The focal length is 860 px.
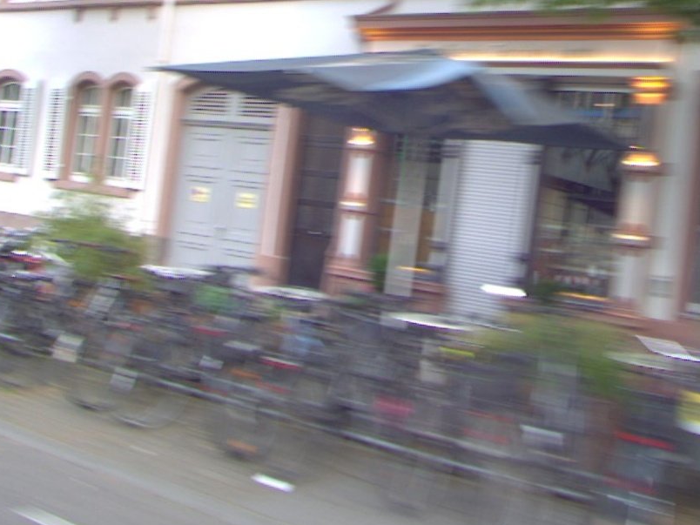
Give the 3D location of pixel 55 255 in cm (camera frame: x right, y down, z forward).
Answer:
(-303, -8, 922)

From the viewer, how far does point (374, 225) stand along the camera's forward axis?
12393 millimetres

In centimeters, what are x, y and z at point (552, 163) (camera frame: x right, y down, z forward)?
(266, -125, 1103)

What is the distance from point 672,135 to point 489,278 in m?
2.91

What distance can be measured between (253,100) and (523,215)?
456 centimetres

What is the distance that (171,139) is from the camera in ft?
48.8

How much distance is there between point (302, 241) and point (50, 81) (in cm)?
688

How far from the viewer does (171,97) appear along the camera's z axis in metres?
15.0

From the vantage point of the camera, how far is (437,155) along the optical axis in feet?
46.1

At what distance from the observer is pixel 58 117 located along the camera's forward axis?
1657cm

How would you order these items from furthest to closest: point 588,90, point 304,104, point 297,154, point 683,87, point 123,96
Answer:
point 123,96 > point 297,154 > point 588,90 > point 683,87 > point 304,104

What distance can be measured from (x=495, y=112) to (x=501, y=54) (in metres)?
3.72

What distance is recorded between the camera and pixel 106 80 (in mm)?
15963

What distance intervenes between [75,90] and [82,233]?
27.0ft

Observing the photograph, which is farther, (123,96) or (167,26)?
(123,96)

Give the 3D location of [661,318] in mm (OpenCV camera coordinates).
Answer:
(3679, 634, 9880)

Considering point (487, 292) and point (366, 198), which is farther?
point (366, 198)

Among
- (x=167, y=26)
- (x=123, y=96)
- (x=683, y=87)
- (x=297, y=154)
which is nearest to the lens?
(x=683, y=87)

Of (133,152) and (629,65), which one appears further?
(133,152)

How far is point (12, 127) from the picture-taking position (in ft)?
59.2

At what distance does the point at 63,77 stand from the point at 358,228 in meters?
7.60

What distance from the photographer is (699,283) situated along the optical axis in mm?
9791

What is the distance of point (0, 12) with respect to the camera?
17.9 meters
